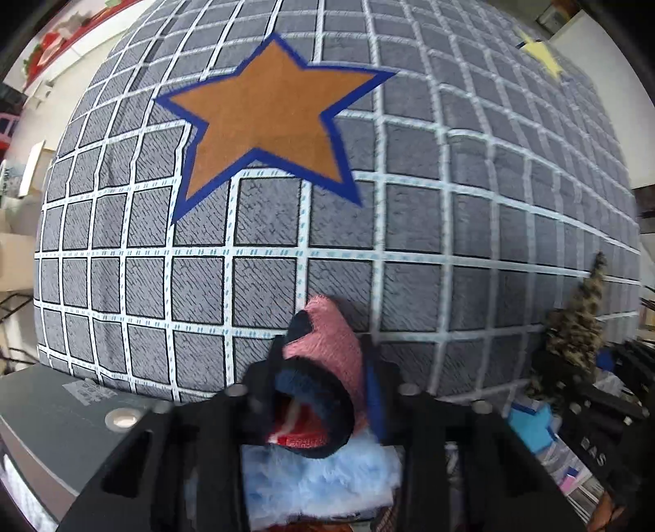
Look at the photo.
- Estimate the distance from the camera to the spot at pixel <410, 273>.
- 11.7 centimeters.
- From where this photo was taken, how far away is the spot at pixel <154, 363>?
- 11.8 centimeters.
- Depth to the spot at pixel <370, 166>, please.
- 11.4 centimeters.
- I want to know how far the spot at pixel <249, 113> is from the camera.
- 11.1 centimeters.
